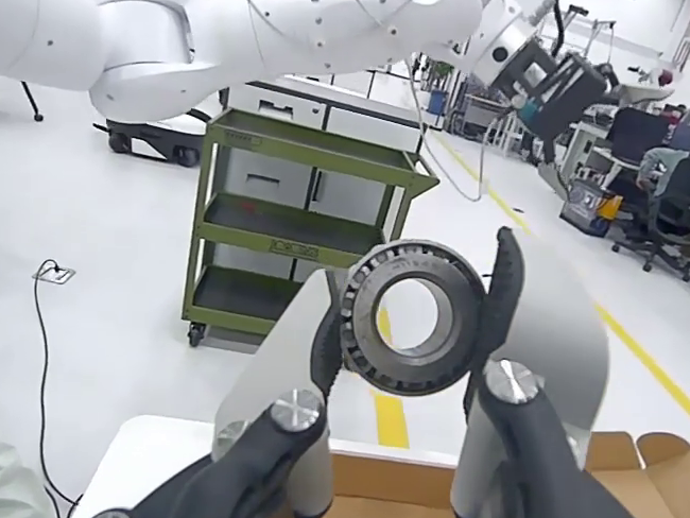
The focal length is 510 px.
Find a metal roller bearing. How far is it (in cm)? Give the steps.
Location: (419, 369)
Opposite edges: (399, 394), (421, 241)
Size in the image = √((421 − 399)² + (394 − 241)²) = 155 px
Physical size ≈ 3.8 cm
Depth = focal length × physical size / size in the image = 510 × 3.8 / 155 = 12.5 cm
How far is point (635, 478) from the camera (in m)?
0.586
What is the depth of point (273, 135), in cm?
161.8
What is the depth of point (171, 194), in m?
2.878
